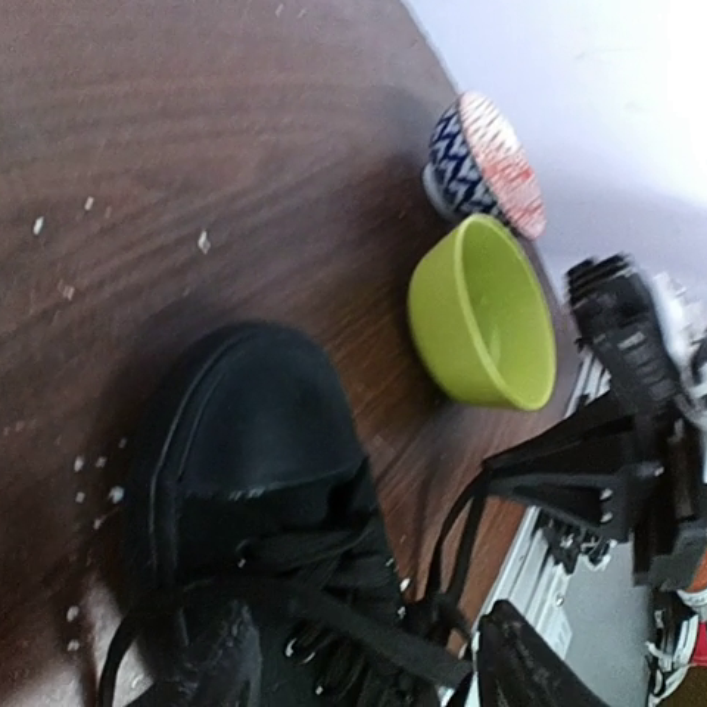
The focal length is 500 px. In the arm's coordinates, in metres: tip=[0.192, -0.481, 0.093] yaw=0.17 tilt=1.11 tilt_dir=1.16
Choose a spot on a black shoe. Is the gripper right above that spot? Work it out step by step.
Black shoe: pixel (252, 507)
Going straight down, the gripper lands at: (267, 612)
Offset right in the image ≈ 0.001 m
Offset up in the image ≈ 0.029 m
Image right, in the arm's axes = (cos(yaw), sin(yaw)) = (cos(0.17), sin(0.17)) = (0.986, 0.169)
Image up, in the arm's axes = (-sin(yaw), cos(yaw)) = (-0.169, 0.986)
Move = offset right × image right + offset up × image up = 0.001 × (0.986, 0.169) + 0.029 × (-0.169, 0.986) = (-0.004, 0.029) m
Goal = tip + move = (0.192, -0.481) + (-0.004, 0.029) = (0.188, -0.452) m
Distance to move = √((-0.004)² + 0.029²) = 0.029 m
Lined up (within 0.02 m)? 0.029 ≥ 0.02, so no
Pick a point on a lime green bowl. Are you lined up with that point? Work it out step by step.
Lime green bowl: pixel (467, 338)
Going straight down, the gripper lands at: (267, 612)
Offset right in the image ≈ 0.100 m
Offset up in the image ≈ 0.116 m
Image right, in the arm's axes = (cos(yaw), sin(yaw)) = (cos(0.17), sin(0.17)) = (0.986, 0.169)
Image up, in the arm's axes = (-sin(yaw), cos(yaw)) = (-0.169, 0.986)
Move = offset right × image right + offset up × image up = 0.100 × (0.986, 0.169) + 0.116 × (-0.169, 0.986) = (0.079, 0.131) m
Goal = tip + move = (0.192, -0.481) + (0.079, 0.131) = (0.271, -0.350) m
Distance to move = √(0.079² + 0.131²) = 0.153 m
Lined up (within 0.02 m)? 0.153 ≥ 0.02, so no
